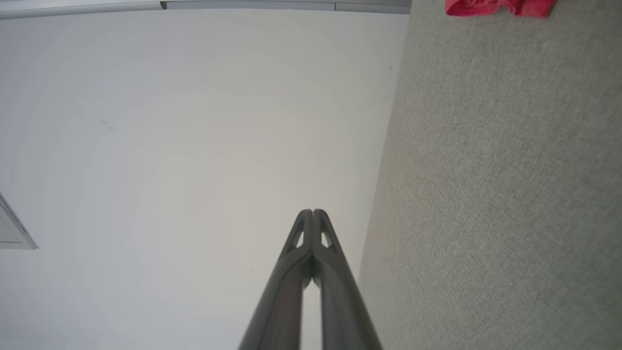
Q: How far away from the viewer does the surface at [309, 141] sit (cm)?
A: 61.9cm
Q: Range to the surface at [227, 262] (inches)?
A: 27.6in
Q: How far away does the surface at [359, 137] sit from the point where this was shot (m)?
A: 0.614m
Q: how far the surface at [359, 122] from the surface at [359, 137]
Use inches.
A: 1.4in
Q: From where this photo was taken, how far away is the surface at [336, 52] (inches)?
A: 21.2in
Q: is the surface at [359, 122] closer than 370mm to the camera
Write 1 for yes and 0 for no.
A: 0
